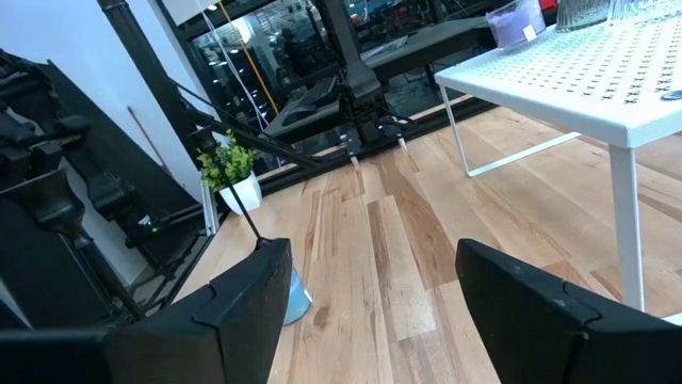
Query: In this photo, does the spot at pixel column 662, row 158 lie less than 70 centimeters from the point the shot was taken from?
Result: yes
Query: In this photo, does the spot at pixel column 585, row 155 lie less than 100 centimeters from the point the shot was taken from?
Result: yes
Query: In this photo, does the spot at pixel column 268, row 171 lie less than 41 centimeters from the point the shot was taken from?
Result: no
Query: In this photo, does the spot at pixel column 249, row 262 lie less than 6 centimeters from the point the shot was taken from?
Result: no
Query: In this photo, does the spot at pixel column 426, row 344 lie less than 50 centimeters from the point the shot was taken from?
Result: yes
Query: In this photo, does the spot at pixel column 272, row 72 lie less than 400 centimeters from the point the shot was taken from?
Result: yes
